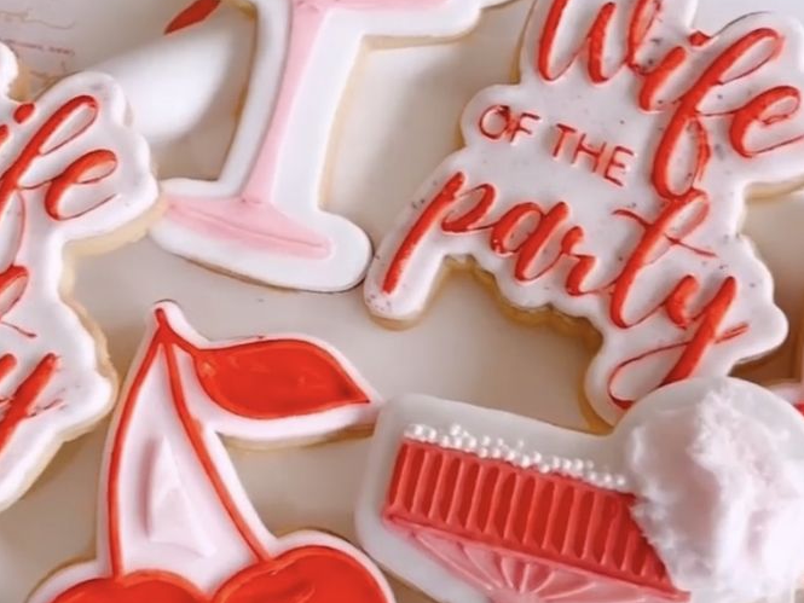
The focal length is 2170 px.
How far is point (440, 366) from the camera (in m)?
0.434
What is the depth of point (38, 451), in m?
0.416
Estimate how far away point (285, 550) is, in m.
0.407
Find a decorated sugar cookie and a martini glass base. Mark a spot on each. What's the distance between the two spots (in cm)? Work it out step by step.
Decorated sugar cookie: pixel (208, 574), depth ≈ 40.6 cm
Martini glass base: pixel (262, 238), depth ≈ 43.8 cm
Difference across the image ≈ 6.4 cm
Depth difference = 43.8 - 40.6 = 3.2 cm
Distance = sqrt(difference across the image^2 + depth difference^2) = sqrt(6.4^2 + 3.2^2) = 7.2 cm
